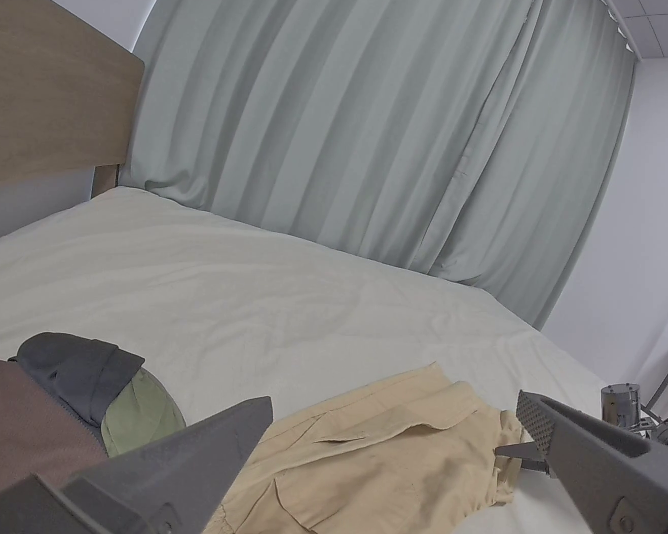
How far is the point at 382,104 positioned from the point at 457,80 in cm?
41.4

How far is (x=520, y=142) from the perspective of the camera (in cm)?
110.8

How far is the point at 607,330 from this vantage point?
1.219 meters

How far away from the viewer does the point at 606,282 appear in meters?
1.269

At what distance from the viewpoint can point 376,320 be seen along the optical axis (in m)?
0.647

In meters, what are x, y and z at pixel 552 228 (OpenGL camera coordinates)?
(1.438, 0.270, -1.363)

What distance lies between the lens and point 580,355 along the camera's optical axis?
1.360 meters

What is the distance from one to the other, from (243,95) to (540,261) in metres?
1.966

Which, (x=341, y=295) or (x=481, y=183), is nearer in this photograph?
(x=341, y=295)

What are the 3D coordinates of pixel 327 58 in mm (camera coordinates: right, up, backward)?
(-59, 801, -864)

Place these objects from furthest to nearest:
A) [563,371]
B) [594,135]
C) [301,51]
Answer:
[594,135] > [301,51] > [563,371]

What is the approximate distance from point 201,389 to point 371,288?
25.22 inches

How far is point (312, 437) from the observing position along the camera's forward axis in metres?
0.289

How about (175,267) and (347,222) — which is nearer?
(175,267)

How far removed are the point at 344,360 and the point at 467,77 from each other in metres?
1.322

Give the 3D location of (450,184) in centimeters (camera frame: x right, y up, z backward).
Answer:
(55.6, 41.2, -116.6)

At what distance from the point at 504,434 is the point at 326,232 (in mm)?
1003

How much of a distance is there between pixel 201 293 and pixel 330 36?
3.359 feet

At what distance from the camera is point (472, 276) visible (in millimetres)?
1391

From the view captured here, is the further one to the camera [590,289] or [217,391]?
[590,289]

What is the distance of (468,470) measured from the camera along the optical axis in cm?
24.1

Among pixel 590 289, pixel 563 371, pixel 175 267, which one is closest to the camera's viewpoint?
pixel 175 267

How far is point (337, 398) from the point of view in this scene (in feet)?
1.196
